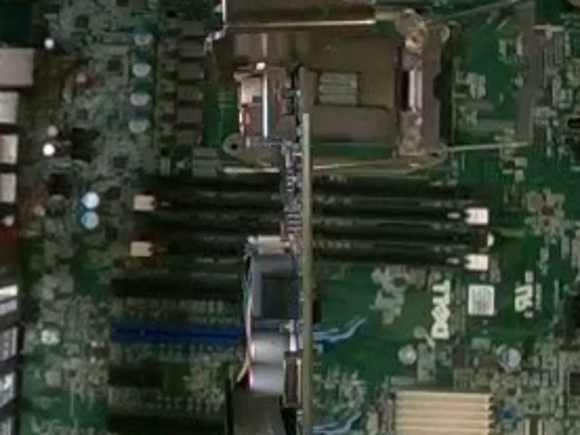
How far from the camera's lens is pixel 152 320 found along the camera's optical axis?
1.257 feet

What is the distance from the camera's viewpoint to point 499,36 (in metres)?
0.392

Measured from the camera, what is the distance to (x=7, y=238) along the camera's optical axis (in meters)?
0.368

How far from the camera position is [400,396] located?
1.258 feet

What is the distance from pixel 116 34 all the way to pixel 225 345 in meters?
0.155

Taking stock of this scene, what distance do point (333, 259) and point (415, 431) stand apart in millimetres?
85

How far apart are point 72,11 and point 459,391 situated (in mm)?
251

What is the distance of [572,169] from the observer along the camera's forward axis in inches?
15.46

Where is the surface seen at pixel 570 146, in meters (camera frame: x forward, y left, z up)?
(0.393, -0.128, 0.033)

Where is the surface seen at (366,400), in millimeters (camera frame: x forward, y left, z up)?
(387, -34, -83)

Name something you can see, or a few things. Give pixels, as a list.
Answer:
- silver CPU socket (326,61)
- gpu (293,282)

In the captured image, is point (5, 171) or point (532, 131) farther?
point (532, 131)

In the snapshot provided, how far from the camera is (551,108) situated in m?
0.393

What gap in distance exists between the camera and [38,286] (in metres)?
0.382

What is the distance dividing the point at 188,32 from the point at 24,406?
0.191 meters

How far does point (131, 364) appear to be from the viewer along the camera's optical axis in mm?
383

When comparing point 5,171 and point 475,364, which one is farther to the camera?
point 475,364

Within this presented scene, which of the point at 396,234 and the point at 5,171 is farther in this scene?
the point at 396,234
